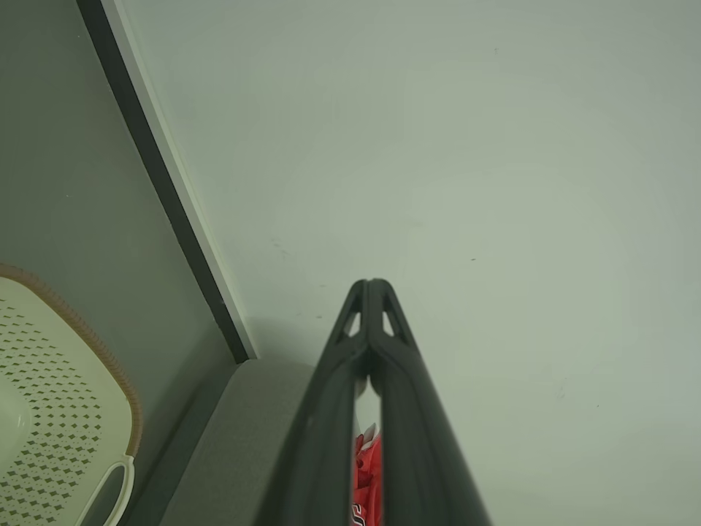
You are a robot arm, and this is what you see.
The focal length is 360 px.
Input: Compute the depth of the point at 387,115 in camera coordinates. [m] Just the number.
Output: 0.548
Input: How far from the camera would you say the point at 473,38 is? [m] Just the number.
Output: 0.485
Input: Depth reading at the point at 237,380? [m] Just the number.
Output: 0.747
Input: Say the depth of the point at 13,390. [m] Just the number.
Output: 0.396
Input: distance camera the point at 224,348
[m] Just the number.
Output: 0.853
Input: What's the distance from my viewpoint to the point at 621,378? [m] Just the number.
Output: 0.697
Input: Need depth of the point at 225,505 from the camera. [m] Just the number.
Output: 0.536
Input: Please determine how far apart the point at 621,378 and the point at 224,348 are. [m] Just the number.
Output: 0.891
